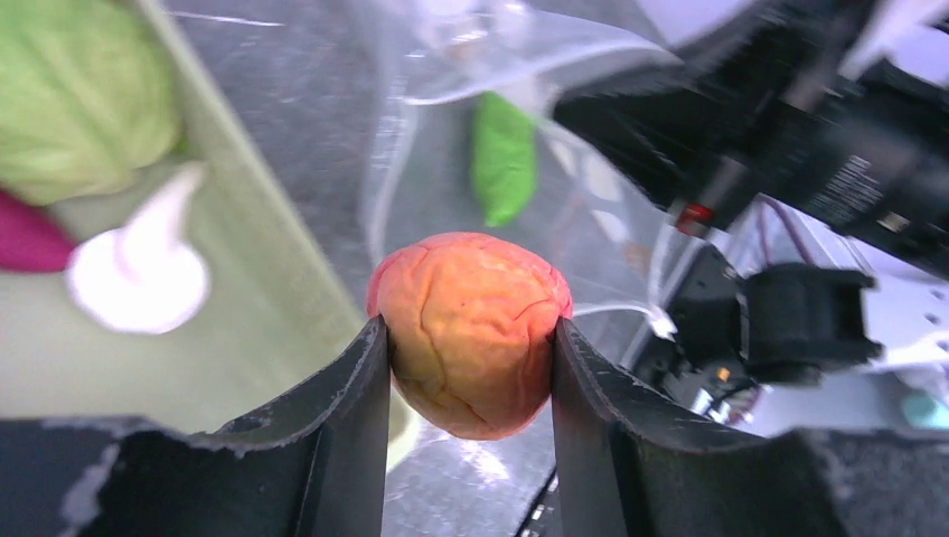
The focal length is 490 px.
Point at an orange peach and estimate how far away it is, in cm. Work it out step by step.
Pixel: (469, 297)
Edges: (435, 424), (487, 236)
Size in pixels = sqrt((487 - 435)^2 + (424 - 236)^2) = 195 px
Physical size ≈ 5.5 cm
Distance = focal length * physical size / size in pixels = 490 * 5.5 / 195 = 13.8 cm
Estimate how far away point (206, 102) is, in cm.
23.3
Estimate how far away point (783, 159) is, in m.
0.164
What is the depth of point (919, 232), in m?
0.165
